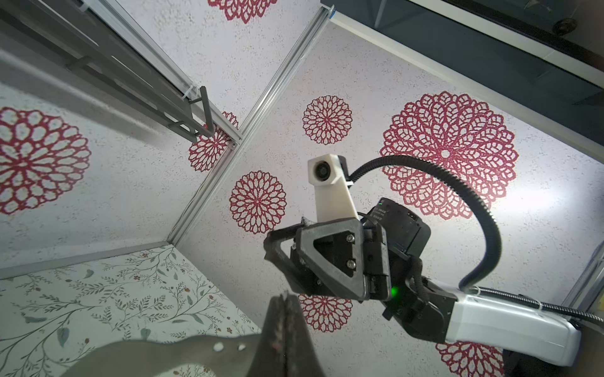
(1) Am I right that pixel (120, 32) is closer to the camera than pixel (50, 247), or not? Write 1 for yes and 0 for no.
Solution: 1
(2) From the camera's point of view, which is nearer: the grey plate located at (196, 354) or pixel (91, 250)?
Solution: the grey plate located at (196, 354)
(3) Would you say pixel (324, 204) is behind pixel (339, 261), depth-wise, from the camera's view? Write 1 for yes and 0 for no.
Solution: 1
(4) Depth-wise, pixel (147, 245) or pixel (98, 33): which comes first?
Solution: pixel (98, 33)
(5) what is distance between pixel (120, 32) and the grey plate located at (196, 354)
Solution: roughly 54.6 centimetres
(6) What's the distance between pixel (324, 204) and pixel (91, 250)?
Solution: roughly 57.7 centimetres
